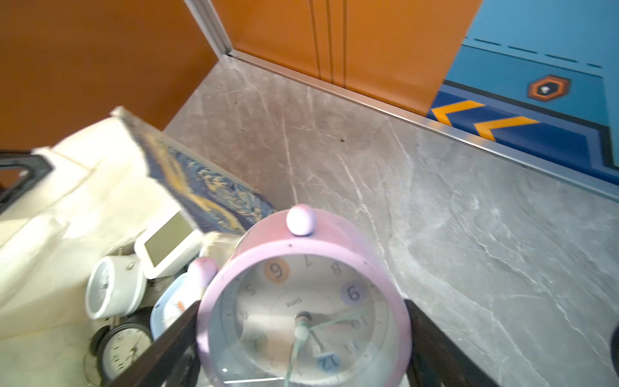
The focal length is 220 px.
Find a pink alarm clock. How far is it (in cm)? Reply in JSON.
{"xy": [303, 302], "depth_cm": 9.4}
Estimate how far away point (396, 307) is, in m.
0.08
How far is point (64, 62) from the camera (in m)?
0.43
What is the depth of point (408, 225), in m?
0.40
